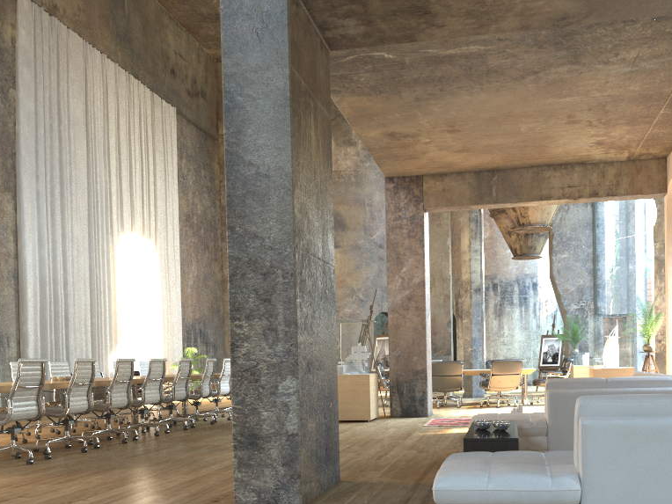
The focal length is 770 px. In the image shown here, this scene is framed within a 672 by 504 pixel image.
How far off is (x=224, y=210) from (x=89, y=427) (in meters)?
16.9

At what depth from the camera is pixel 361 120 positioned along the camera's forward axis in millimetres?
9840

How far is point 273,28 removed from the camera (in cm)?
509

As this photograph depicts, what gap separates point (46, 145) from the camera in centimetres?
1741

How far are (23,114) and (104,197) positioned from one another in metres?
3.29

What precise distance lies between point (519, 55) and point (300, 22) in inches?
129

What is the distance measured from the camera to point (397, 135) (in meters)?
10.4

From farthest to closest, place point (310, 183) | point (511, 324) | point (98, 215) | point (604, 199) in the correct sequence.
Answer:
1. point (511, 324)
2. point (98, 215)
3. point (604, 199)
4. point (310, 183)

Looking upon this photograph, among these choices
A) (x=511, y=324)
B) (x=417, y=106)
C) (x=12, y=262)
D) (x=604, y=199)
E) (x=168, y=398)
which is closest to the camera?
(x=417, y=106)

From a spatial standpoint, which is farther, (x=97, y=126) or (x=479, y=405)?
(x=97, y=126)

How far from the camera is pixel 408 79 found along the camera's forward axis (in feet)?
27.9

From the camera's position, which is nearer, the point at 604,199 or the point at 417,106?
the point at 417,106

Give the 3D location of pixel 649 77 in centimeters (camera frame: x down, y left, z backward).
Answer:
(-182, -333, -856)

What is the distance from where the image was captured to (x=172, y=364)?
22032 millimetres

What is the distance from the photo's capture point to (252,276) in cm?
491

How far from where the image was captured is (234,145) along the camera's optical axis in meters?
5.05

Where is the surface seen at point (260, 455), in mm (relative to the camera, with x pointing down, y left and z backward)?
(1270, 477, -4748)

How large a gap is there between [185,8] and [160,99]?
3.13 meters

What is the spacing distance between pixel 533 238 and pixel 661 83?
12419 millimetres

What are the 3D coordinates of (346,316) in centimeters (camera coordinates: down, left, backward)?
(218, -37, -2633)

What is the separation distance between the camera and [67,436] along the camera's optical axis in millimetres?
8395

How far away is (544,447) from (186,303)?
62.2ft

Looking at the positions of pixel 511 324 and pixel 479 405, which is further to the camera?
pixel 511 324
